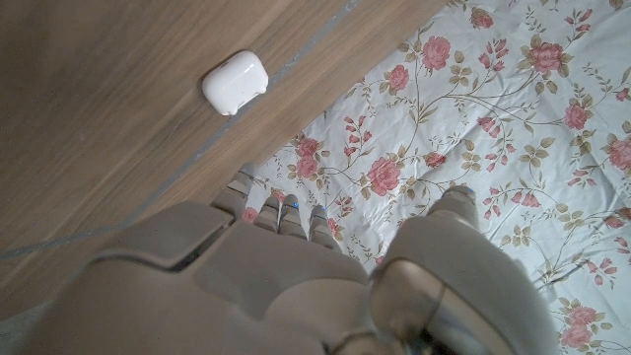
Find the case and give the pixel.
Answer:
(235, 81)
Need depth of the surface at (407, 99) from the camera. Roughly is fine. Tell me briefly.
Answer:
Somewhere near 51 centimetres.
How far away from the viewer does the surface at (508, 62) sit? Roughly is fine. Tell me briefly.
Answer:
About 46 centimetres.
